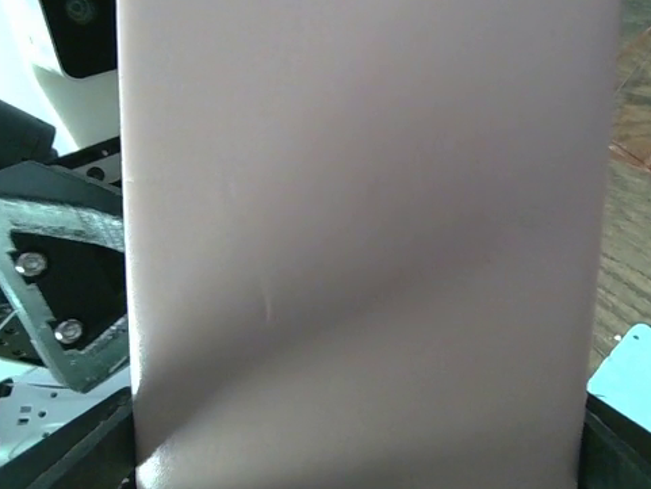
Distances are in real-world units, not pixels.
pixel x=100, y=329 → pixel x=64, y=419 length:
14 inches
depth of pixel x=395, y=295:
3 inches
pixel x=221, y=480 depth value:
3 inches
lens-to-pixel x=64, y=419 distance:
18 inches
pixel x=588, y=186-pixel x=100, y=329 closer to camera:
pixel x=588, y=186
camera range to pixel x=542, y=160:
3 inches
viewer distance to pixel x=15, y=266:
6 inches
